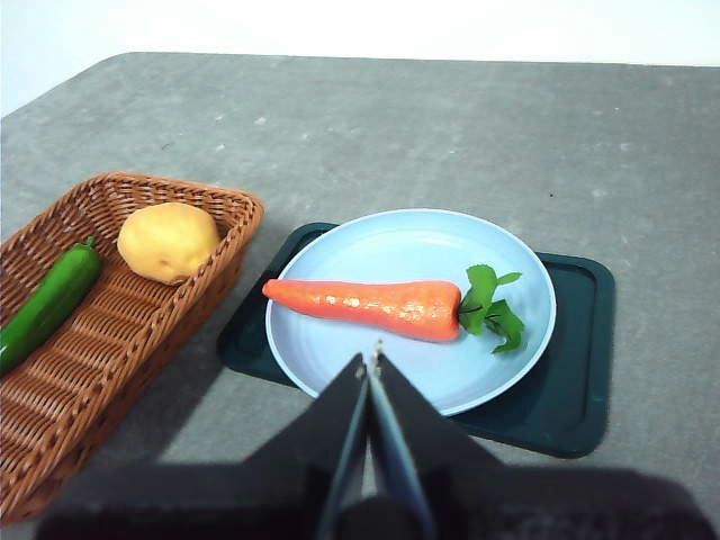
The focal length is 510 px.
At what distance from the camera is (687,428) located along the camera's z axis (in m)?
0.296

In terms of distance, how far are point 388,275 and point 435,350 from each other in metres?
0.086

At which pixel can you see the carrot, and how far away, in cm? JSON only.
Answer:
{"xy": [366, 306], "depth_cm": 34.3}

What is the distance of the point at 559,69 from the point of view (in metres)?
0.656

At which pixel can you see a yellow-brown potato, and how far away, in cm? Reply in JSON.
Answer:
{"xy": [169, 240], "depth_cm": 38.6}

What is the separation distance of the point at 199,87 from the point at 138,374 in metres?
0.572

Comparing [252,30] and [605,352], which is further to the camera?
[252,30]

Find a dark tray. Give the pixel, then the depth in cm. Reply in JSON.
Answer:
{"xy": [569, 370], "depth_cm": 32.9}

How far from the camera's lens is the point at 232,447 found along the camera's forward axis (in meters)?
0.328

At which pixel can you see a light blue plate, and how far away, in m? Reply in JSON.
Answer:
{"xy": [325, 347], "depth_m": 0.364}

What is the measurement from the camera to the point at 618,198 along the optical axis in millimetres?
453

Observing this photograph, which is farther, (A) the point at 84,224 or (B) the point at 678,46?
(B) the point at 678,46

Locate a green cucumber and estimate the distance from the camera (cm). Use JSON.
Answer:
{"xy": [48, 302], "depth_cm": 39.7}

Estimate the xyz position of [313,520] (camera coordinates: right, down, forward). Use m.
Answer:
(-0.007, 0.031, 0.063)

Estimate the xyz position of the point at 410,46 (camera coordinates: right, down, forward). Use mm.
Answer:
(58, -313, 717)

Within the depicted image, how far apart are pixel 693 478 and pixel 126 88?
0.872 m

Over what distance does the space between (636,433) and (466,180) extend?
0.285 meters

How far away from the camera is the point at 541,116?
0.575m

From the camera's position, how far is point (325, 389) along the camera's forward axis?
106 mm

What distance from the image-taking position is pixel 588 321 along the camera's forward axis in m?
0.355

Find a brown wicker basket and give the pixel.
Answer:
[124, 338]

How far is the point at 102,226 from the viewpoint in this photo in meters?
0.479
